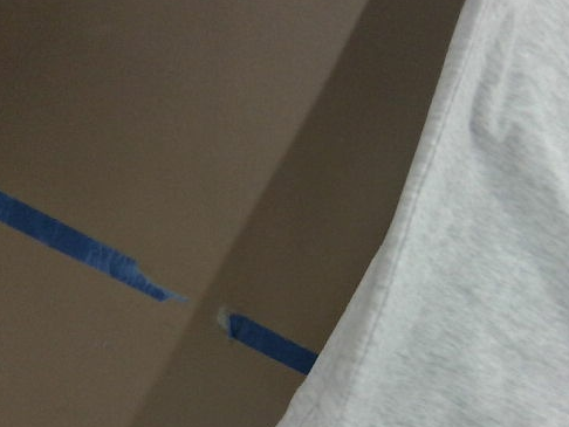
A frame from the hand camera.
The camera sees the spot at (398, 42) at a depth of 237 mm.
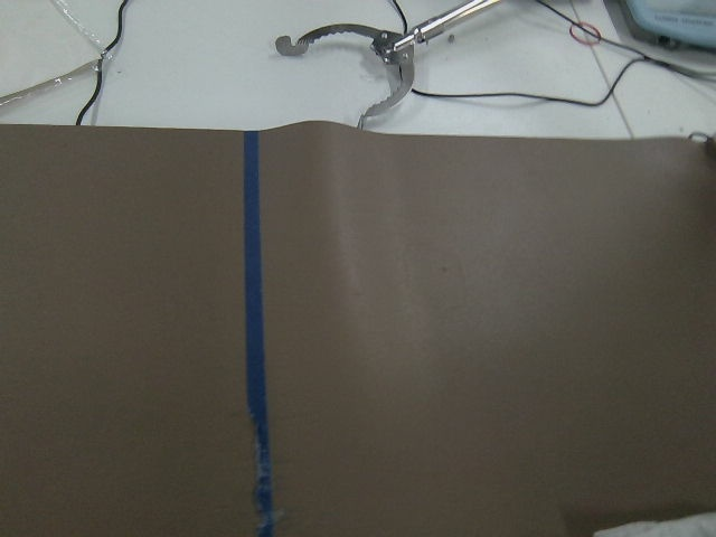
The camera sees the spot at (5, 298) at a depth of 290 mm.
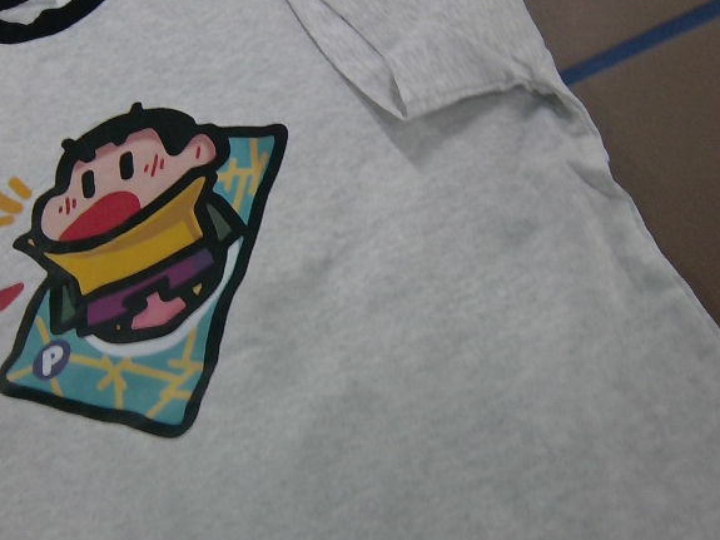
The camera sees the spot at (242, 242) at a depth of 322 mm.
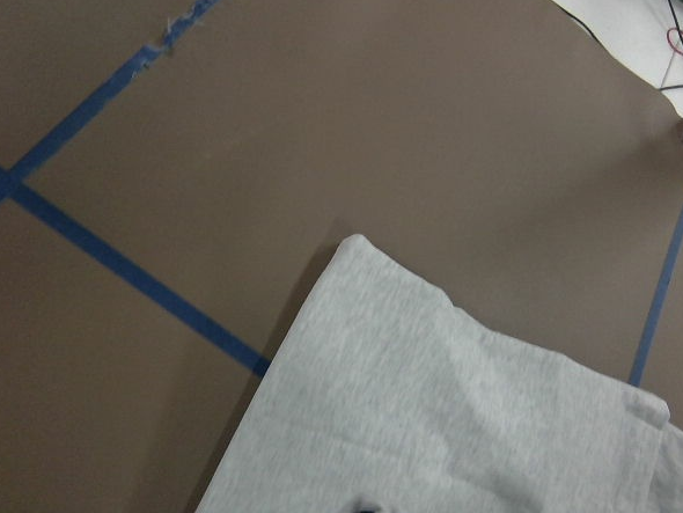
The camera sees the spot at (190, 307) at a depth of 296 mm.
